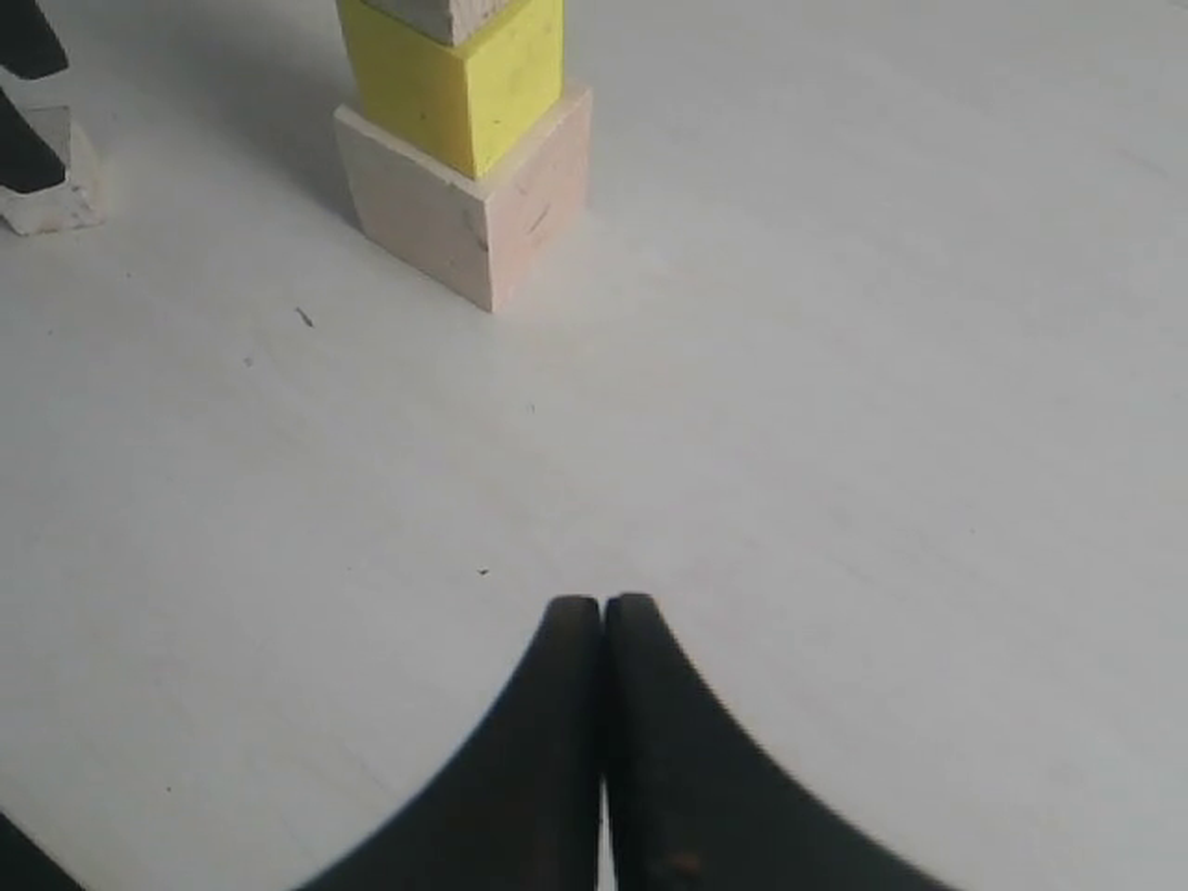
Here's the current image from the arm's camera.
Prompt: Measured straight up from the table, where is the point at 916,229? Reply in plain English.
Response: Its height is 0.0 centimetres.

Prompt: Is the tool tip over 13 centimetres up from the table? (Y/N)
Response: Y

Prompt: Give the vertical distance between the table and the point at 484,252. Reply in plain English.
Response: Its height is 4.6 centimetres.

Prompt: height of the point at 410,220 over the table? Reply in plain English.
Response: Its height is 3.8 centimetres.

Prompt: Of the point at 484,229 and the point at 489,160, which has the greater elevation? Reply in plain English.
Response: It's the point at 489,160.

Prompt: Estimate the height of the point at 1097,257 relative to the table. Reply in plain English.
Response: It's 0.0 centimetres up.

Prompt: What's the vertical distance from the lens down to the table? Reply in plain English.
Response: It's 36.4 centimetres up.

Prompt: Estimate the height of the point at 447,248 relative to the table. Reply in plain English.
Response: Its height is 3.3 centimetres.

